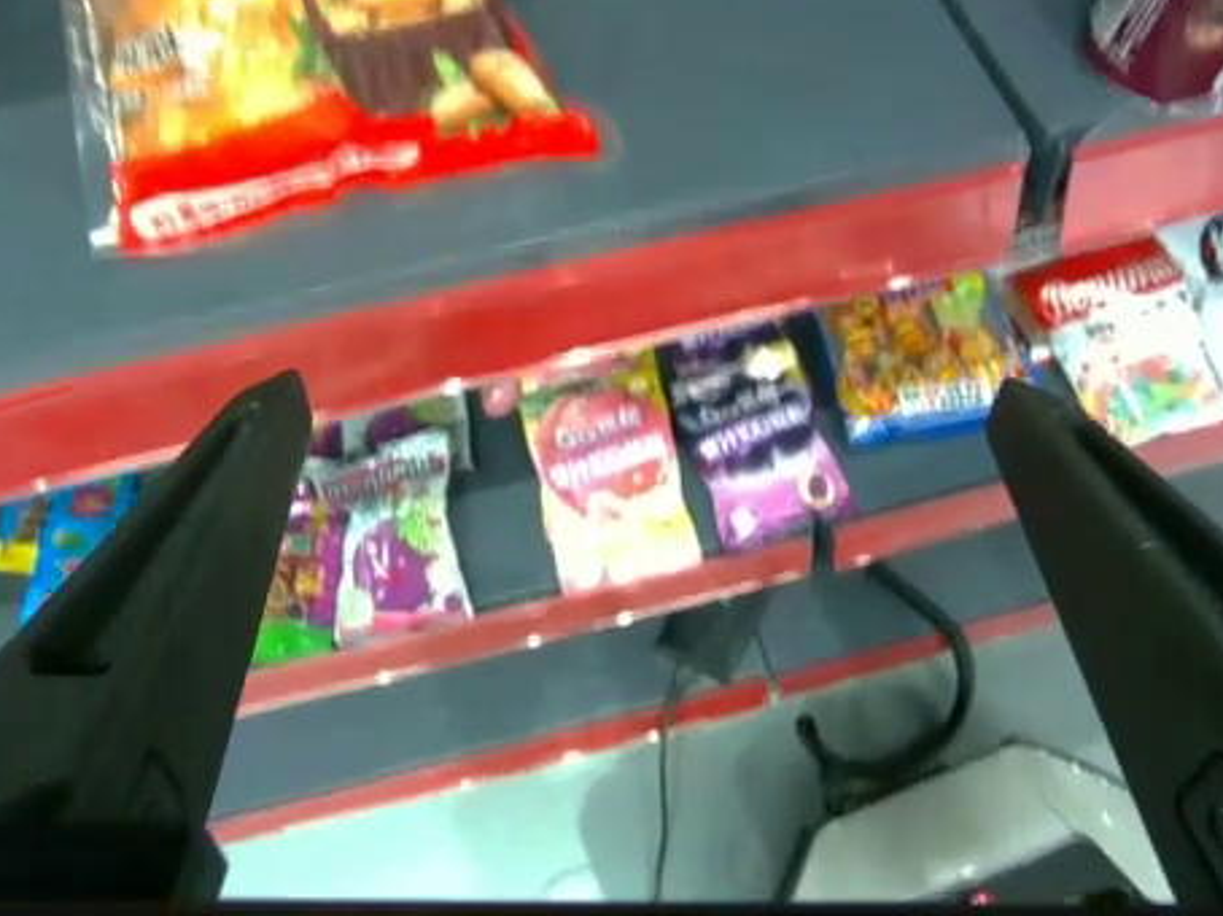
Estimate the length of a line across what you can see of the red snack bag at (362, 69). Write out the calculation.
True size ≈ 15.7 cm
Edge pixels: (81, 103), (525, 51)
Size in pixels = sqrt((525 - 81)^2 + (103 - 51)^2) = 447 px
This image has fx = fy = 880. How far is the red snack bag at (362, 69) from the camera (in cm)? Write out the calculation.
Distance = focal length * true size / size in pixels = 880 * 15.7 / 447 = 30.9 cm
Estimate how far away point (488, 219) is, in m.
0.315
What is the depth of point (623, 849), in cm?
102.6
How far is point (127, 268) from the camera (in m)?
0.314
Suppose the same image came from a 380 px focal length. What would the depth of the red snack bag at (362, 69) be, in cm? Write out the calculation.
Distance = focal length * true size / size in pixels = 380 * 15.7 / 447 = 13.3 cm
